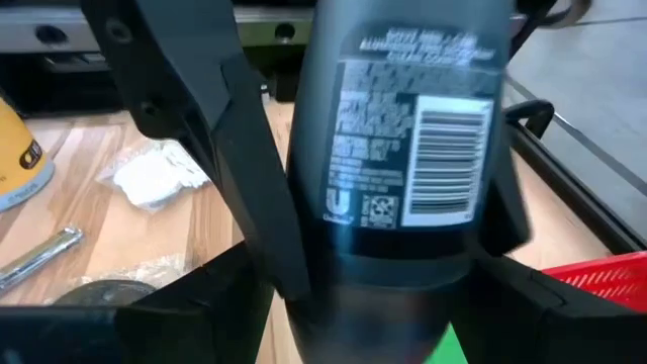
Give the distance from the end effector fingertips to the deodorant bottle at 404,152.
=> The deodorant bottle at 404,152 is 54 millimetres away.
